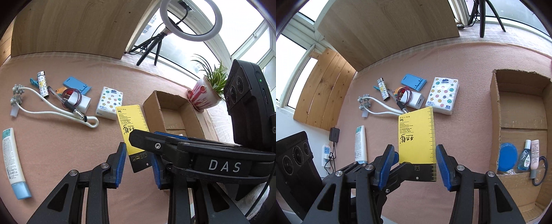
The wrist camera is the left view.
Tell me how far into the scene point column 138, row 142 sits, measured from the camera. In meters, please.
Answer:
about 0.089 meters
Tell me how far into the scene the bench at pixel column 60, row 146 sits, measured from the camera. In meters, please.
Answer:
about 0.163 meters
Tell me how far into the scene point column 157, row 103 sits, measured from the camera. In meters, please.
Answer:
about 0.250 meters
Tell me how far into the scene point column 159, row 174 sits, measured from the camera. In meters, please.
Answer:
about 0.068 meters
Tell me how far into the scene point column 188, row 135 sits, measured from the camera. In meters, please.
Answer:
about 0.331 meters
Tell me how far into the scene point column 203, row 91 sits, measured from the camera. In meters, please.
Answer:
about 0.412 meters
